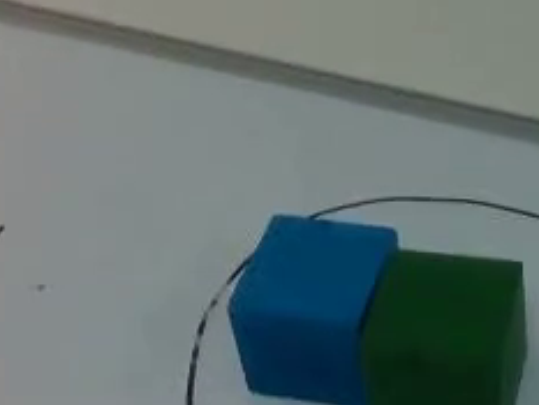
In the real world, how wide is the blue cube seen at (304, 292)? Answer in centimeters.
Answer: 4.8 centimeters
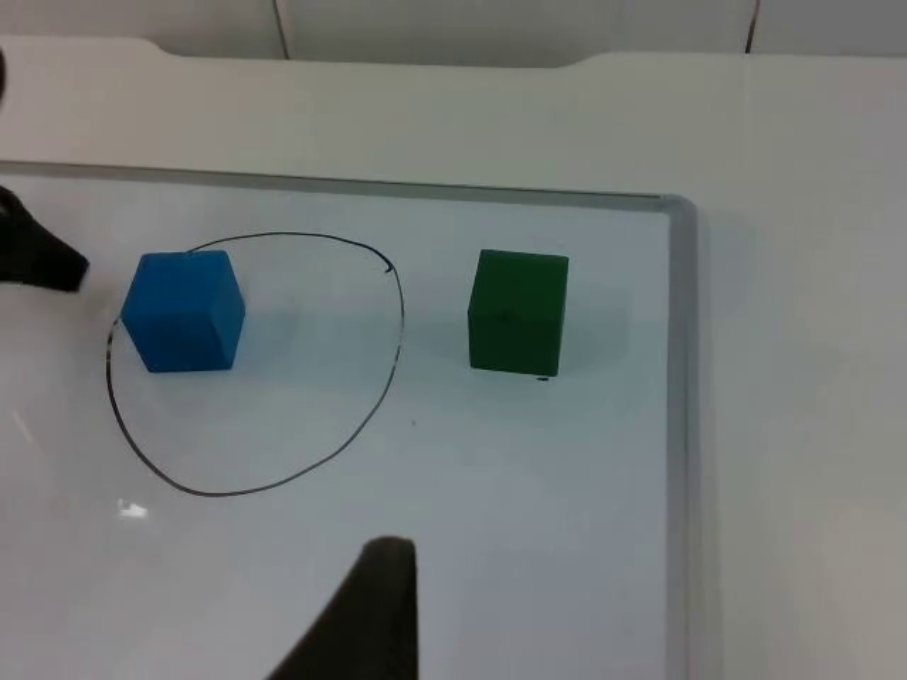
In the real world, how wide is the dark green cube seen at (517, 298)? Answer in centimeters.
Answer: 4.9 centimeters
